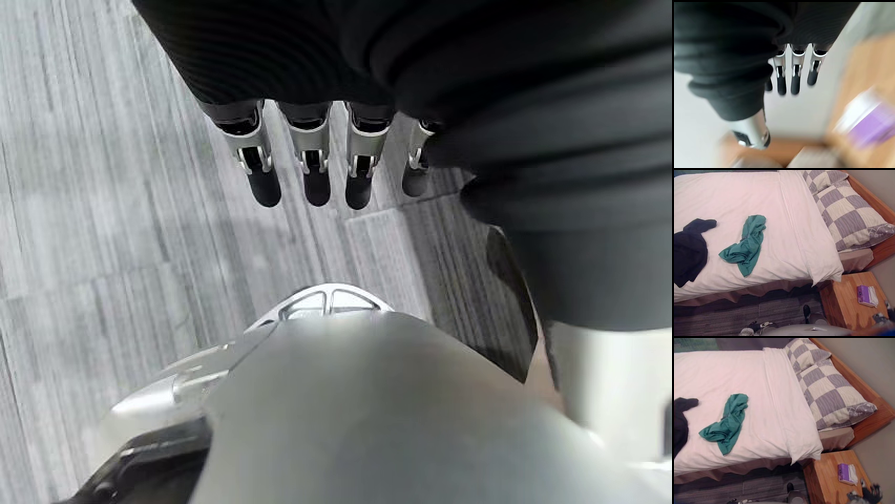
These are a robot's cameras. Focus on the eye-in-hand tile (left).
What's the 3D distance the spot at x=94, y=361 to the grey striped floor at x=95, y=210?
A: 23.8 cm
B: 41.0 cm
A
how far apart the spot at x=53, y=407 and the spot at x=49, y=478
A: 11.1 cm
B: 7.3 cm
A
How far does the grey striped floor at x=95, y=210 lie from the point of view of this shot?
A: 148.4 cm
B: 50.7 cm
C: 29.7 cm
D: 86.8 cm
B
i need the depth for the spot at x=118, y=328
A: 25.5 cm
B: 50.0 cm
B
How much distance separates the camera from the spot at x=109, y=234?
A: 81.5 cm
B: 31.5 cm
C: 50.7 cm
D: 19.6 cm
C
